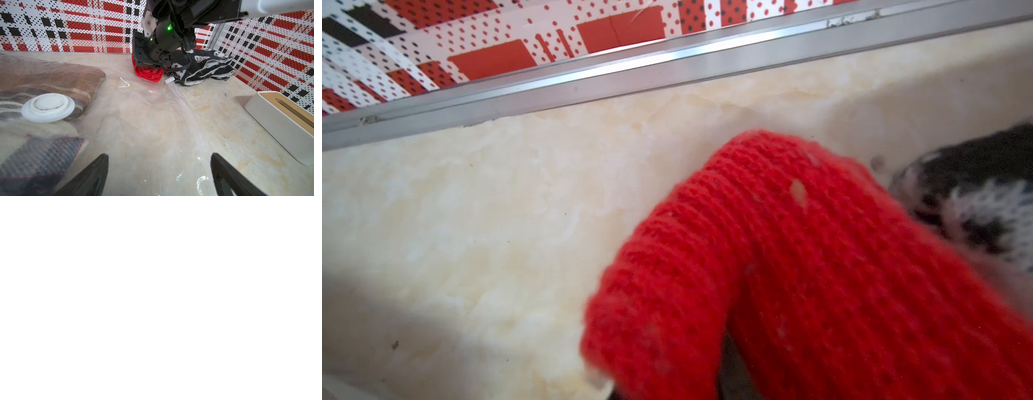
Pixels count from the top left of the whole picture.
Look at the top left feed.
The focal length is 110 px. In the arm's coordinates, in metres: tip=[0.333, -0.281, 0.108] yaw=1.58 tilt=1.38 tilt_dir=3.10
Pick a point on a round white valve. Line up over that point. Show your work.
Round white valve: pixel (48, 107)
Where the gripper would land: (143, 192)
Gap right in the image ≈ -0.142 m
Gap up in the image ≈ 0.063 m
Image right, in the arm's axes = (cos(yaw), sin(yaw)) = (cos(1.58), sin(1.58)) = (-0.009, 1.000)
Image up, in the arm's axes = (-sin(yaw), cos(yaw)) = (-1.000, -0.009)
Move = gap right * image right + gap up * image up = -0.142 * (-0.009, 1.000) + 0.063 * (-1.000, -0.009) = (-0.062, -0.143) m
Goal = tip + move = (0.333, -0.281) + (-0.062, -0.143) = (0.271, -0.424) m
Distance to move = sqrt((-0.062)^2 + (-0.143)^2) = 0.156 m
Lined up already (within 0.02 m)? 0.156 >= 0.02, so no
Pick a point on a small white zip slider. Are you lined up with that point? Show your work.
Small white zip slider: pixel (170, 79)
Where the gripper would land: (143, 192)
Gap right in the image ≈ 0.055 m
Gap up in the image ≈ 0.264 m
Image right, in the arm's axes = (cos(yaw), sin(yaw)) = (cos(1.58), sin(1.58)) = (-0.009, 1.000)
Image up, in the arm's axes = (-sin(yaw), cos(yaw)) = (-1.000, -0.009)
Move = gap right * image right + gap up * image up = 0.055 * (-0.009, 1.000) + 0.264 * (-1.000, -0.009) = (-0.264, 0.053) m
Goal = tip + move = (0.333, -0.281) + (-0.264, 0.053) = (0.069, -0.228) m
Distance to move = sqrt((-0.264)^2 + 0.053^2) = 0.269 m
Lined up (within 0.02 m)? 0.269 >= 0.02, so no
